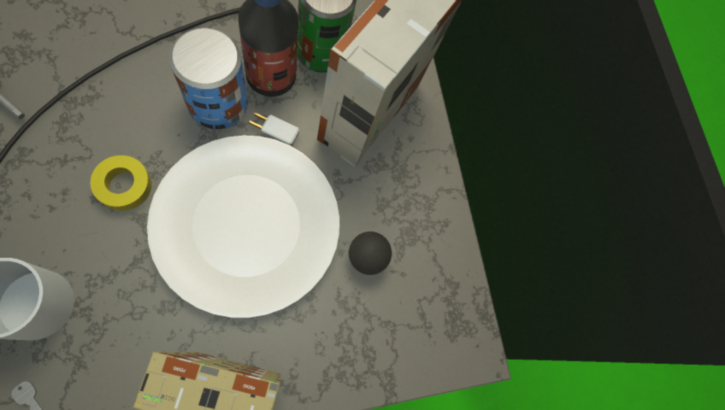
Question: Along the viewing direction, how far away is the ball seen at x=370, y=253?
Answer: 22.2 inches

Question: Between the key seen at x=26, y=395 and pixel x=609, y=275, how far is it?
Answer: 26.7 inches

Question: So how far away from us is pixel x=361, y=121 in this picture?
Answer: 20.9 inches

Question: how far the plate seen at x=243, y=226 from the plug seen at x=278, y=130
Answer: 5.0 inches

